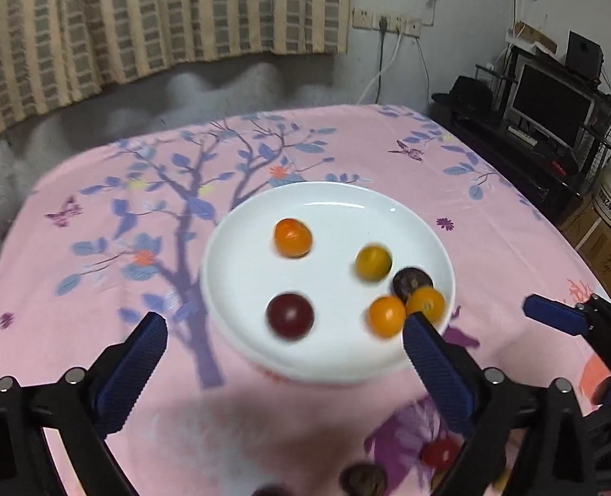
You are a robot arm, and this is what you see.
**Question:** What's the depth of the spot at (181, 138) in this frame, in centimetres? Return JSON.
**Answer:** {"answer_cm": 47.9}

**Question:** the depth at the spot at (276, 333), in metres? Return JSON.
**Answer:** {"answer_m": 0.232}

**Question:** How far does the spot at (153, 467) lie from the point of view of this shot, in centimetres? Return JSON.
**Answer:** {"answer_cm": 15.7}

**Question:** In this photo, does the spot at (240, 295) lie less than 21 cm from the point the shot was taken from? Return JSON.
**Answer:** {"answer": false}

